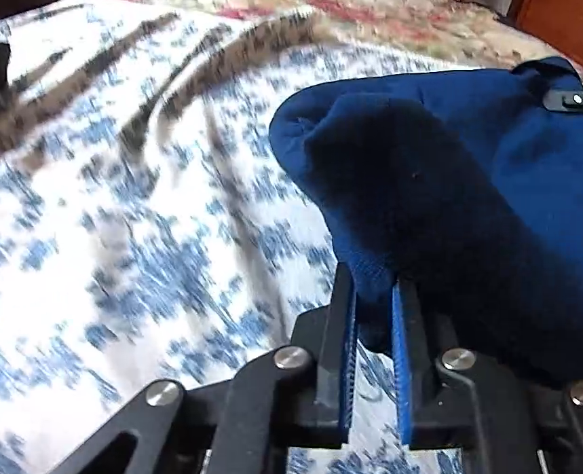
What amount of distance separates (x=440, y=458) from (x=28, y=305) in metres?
0.229

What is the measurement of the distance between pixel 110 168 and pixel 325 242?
0.187 m

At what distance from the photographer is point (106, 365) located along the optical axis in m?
0.181

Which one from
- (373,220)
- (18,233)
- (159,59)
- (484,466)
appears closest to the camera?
(484,466)

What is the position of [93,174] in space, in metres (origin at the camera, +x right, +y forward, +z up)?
(-0.167, 0.318, 0.045)

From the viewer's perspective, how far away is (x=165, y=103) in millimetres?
404

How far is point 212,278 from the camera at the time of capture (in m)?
0.254

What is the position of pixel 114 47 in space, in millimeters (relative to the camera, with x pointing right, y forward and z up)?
(-255, 494, 242)

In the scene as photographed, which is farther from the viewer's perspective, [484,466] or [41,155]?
[41,155]

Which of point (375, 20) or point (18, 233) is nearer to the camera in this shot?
point (18, 233)

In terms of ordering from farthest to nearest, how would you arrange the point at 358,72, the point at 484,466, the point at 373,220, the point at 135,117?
the point at 358,72, the point at 135,117, the point at 373,220, the point at 484,466

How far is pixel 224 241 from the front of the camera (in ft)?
0.899

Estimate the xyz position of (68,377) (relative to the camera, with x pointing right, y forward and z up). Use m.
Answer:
(-0.109, 0.173, -0.070)

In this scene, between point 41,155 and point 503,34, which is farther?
point 503,34

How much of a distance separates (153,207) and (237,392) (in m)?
0.262

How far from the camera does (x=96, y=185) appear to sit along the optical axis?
31.3 centimetres

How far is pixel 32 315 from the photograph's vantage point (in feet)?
0.645

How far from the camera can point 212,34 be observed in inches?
21.85

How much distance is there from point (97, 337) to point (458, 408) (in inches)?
7.04

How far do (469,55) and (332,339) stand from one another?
983mm

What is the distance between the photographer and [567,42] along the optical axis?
3.880 feet

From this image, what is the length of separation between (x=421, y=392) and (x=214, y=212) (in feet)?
0.788

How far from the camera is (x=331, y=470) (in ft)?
0.548
